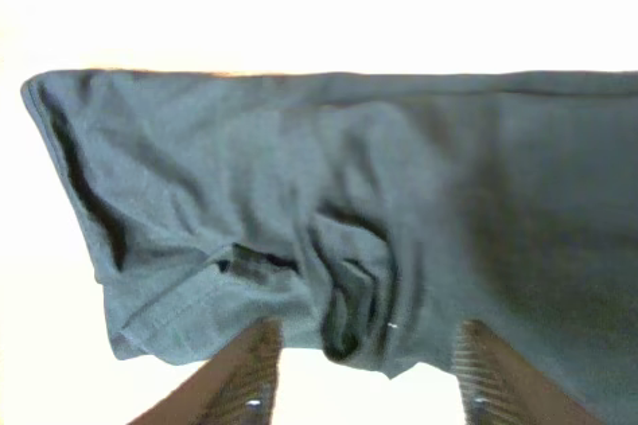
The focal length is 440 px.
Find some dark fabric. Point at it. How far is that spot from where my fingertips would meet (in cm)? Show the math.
Where the fingertips would meet: pixel (365, 341), depth ~ 9.5 cm
Dark fabric: pixel (563, 205), depth ~ 20.7 cm
Forward = object depth - fingertip depth = 20.7 - 9.5 = 11.2 cm
Right of the fingertips ~ 9.4 cm
Down from the fingertips ~ -2.3 cm
Straight-line distance = sqrt(forward**2 + right**2 + down**2) = sqrt(11.2**2 + 9.4**2 + (-2.3)**2) = 14.8 cm
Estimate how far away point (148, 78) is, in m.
0.28
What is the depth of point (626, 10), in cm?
18.3
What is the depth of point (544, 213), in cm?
21.0
